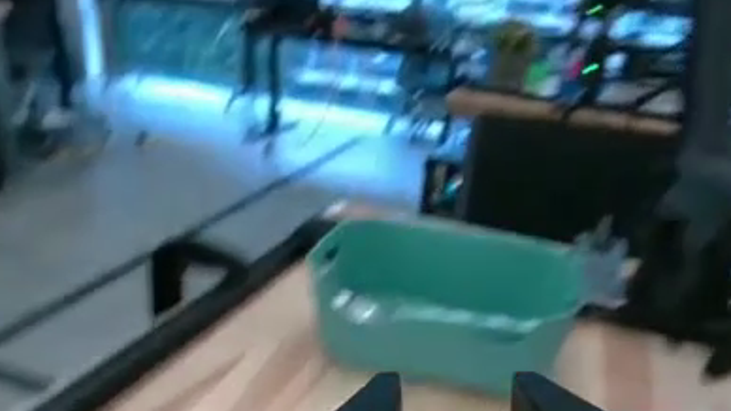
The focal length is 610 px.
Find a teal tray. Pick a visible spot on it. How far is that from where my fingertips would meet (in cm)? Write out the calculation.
Where the fingertips would meet: at (458, 401), depth ≈ 11.0 cm
Teal tray: at (447, 298), depth ≈ 54.8 cm
Forward = object depth - fingertip depth = 54.8 - 11.0 = 43.8 cm
Right of the fingertips ≈ 3.1 cm
Down from the fingertips ≈ -1.5 cm
Straight-line distance = √(forward² + right² + down²) = √(43.8² + 3.1² + (-1.5)²) = 43.9 cm
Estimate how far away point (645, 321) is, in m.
0.565
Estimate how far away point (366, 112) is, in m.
4.528
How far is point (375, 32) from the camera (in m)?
3.759
